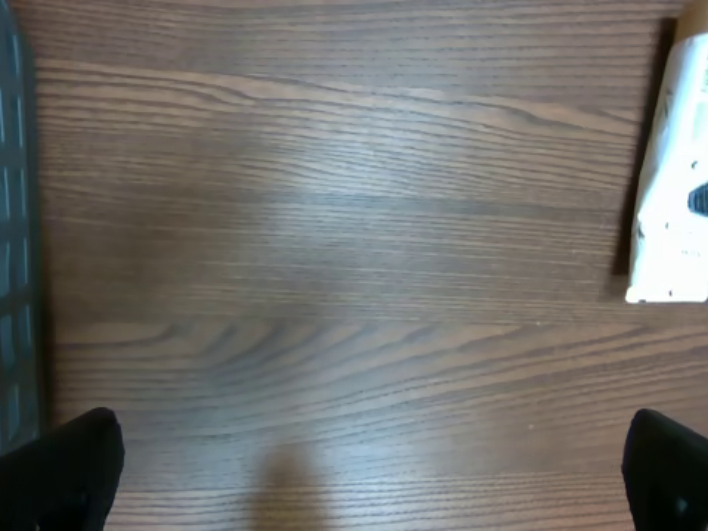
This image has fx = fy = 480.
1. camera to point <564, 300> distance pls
0.360 meters.
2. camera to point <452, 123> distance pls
0.330 meters.
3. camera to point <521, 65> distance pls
0.331 meters.
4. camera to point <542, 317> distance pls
0.360 meters.
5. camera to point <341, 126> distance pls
0.319 meters.
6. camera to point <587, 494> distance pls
0.386 meters.
